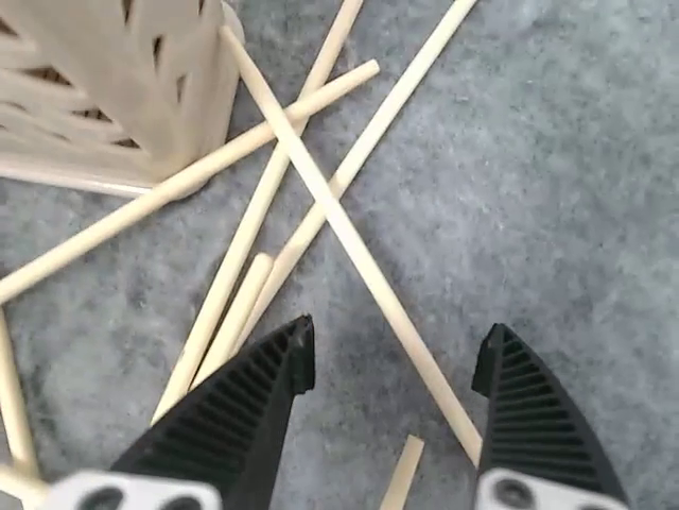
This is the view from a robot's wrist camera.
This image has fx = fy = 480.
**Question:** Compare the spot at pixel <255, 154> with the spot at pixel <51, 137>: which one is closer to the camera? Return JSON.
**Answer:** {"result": "spot at pixel <51, 137>"}

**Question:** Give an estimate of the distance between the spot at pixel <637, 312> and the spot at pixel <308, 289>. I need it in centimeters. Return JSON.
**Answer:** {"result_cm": 9.9}

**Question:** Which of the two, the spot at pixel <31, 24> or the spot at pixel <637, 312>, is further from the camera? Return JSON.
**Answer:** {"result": "spot at pixel <637, 312>"}

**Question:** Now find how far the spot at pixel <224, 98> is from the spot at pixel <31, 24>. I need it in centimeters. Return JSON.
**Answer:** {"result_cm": 8.0}

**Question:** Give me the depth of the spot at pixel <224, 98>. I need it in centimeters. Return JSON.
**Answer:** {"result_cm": 15.3}

